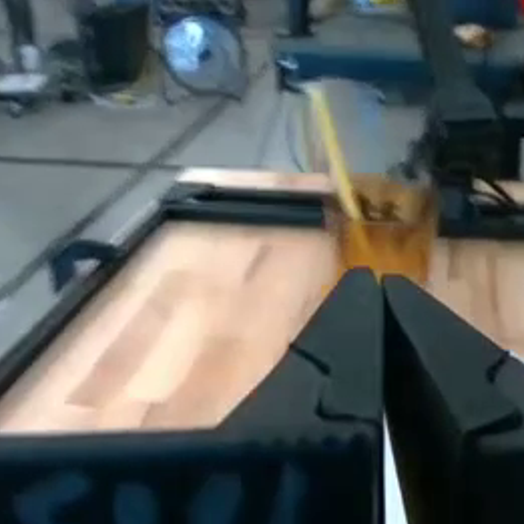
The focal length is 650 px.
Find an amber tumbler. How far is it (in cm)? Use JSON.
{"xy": [382, 239], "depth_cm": 50.9}
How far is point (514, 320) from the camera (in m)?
0.622
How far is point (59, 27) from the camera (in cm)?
427.6
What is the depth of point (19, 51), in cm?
418.2
